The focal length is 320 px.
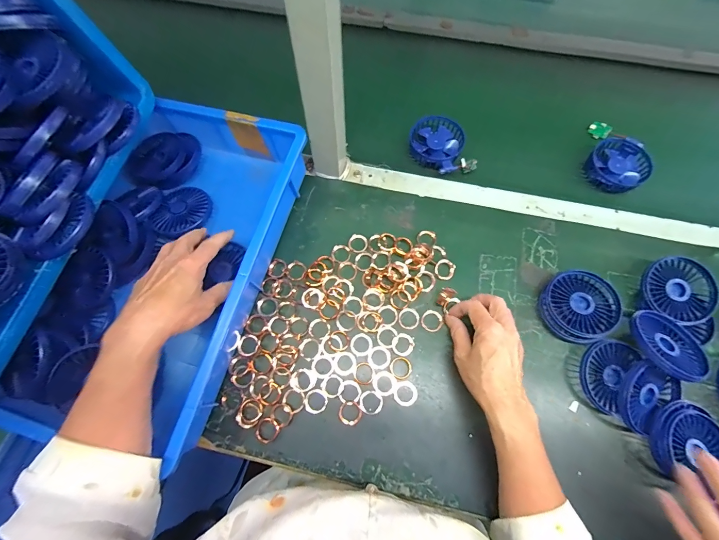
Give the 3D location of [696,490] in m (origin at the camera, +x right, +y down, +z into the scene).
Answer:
(0.305, 0.199, 0.293)

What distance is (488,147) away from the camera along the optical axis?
96.2 cm

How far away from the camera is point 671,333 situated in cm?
40.6

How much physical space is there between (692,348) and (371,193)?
453 mm

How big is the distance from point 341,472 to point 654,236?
1.768ft

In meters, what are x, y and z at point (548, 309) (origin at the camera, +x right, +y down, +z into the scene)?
(0.249, 0.052, 0.427)

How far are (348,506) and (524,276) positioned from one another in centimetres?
35.5

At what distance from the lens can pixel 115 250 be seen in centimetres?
42.8

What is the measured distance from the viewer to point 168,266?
0.350 m

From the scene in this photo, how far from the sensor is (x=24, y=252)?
0.331 m

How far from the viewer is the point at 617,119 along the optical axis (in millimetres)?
825

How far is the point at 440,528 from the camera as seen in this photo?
27.5 cm

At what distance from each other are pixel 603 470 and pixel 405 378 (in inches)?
9.69

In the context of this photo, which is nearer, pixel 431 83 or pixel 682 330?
pixel 682 330

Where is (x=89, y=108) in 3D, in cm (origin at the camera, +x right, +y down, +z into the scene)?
(-34.1, -20.5, 41.0)

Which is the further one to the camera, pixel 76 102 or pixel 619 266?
pixel 619 266

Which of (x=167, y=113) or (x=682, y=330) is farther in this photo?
(x=167, y=113)

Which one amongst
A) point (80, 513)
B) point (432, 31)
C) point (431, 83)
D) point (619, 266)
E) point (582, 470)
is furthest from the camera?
point (431, 83)

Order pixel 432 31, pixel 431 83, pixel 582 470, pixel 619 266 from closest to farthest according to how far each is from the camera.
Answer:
pixel 582 470 → pixel 619 266 → pixel 432 31 → pixel 431 83

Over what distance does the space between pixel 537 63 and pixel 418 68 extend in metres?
0.283

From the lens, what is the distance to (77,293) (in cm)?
41.4

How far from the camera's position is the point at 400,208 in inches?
19.35

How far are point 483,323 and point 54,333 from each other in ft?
1.681
